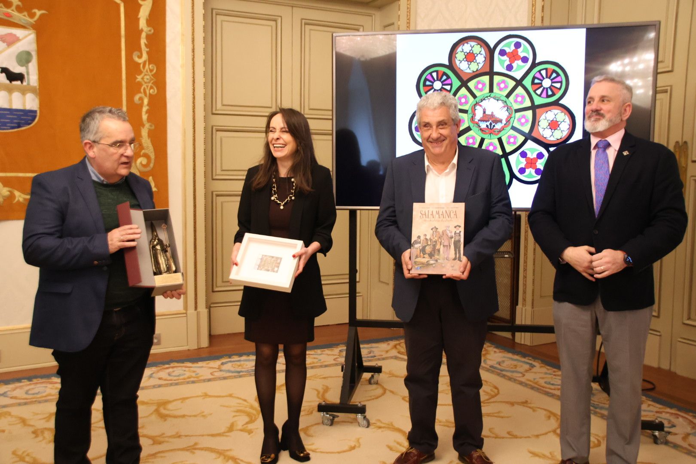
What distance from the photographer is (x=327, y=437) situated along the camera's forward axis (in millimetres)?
2863

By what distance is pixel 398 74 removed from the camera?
3162 mm

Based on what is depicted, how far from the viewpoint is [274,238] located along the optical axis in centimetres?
247

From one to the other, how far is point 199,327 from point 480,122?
2.58m

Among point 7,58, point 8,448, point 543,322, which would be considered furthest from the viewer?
point 543,322

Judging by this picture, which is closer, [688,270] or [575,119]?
[575,119]

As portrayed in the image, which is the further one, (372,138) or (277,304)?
(372,138)

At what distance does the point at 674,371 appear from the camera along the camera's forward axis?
3.86 m

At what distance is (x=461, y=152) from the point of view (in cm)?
246

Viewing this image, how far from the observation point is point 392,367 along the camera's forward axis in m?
3.96

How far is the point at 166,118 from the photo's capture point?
13.9ft

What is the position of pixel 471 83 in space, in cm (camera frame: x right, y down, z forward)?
(65, -78, 314)

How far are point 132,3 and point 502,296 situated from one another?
3.42 meters

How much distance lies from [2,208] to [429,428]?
118 inches

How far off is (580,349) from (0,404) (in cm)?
299

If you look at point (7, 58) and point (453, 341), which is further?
point (7, 58)

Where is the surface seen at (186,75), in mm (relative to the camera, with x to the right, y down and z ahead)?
(-1150, -1114, 4238)

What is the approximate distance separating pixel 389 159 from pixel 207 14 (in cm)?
235

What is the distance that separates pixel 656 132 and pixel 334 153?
224 cm

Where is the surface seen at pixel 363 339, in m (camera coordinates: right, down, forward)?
(0.12, 0.85, 4.71)

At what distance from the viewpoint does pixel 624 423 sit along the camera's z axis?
2.34m

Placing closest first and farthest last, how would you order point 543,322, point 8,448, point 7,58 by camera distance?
point 8,448, point 7,58, point 543,322

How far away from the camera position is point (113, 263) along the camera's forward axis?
2174mm
